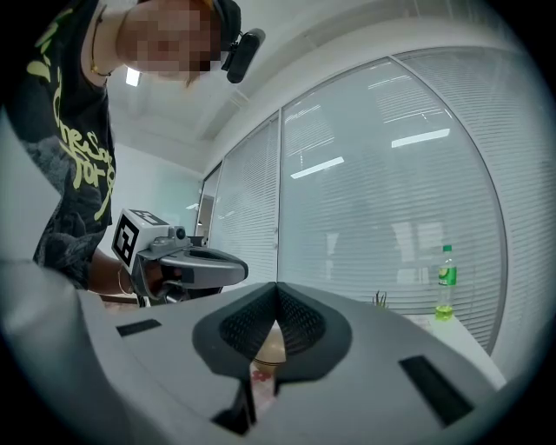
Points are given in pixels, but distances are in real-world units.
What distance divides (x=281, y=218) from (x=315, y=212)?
0.764 feet

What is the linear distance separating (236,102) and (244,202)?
6.742ft

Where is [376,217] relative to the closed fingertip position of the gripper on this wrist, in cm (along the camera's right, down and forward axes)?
(42.2, -6.3, 37.1)

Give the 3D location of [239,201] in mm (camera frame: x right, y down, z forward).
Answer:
(-369, -180, 1201)

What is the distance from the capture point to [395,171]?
0.438m

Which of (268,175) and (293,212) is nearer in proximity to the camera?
(293,212)

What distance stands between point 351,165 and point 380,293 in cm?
59.8

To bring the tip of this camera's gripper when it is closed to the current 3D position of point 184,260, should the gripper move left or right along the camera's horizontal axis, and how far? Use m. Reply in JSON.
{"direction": "left", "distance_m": 0.103}

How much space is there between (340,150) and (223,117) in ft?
8.585

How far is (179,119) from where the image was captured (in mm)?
1959

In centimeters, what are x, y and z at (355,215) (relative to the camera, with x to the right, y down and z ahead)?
(34.9, -2.3, 54.0)

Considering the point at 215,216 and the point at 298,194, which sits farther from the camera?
the point at 215,216

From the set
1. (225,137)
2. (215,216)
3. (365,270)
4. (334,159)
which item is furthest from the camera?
(225,137)

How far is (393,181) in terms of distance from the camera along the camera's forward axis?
444 mm

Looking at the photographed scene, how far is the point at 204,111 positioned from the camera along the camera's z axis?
6.240ft

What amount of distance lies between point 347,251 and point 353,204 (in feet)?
0.707

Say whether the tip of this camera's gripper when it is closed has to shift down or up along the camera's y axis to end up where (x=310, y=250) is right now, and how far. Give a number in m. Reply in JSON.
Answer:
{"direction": "down", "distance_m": 0.105}

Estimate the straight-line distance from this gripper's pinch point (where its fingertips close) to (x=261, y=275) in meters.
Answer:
0.790

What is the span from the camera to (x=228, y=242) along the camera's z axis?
1179 mm

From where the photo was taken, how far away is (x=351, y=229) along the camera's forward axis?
21.32 inches

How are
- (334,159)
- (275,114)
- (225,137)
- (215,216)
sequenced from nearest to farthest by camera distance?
(334,159)
(275,114)
(215,216)
(225,137)

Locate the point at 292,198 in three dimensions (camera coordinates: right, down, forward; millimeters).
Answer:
(86, -133, 794)

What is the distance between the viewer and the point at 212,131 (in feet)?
7.732

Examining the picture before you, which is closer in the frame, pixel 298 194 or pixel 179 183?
pixel 298 194

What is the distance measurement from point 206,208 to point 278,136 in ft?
6.120

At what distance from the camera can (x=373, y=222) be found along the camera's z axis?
1.581 ft

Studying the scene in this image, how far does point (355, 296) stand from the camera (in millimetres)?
468
